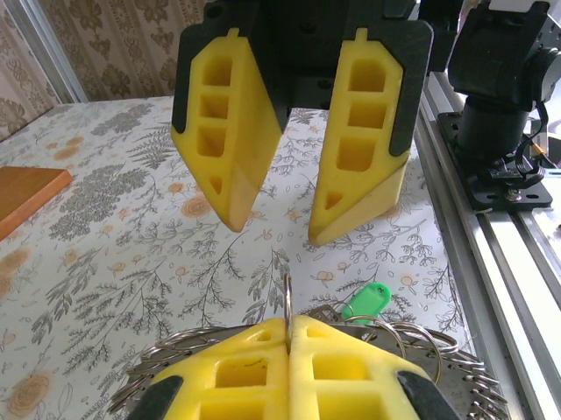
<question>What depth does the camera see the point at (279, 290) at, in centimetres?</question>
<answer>29.1 cm.</answer>
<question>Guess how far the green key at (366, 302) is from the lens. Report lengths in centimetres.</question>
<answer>26.6 cm.</answer>
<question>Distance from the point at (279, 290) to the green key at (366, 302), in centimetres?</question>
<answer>7.3 cm.</answer>
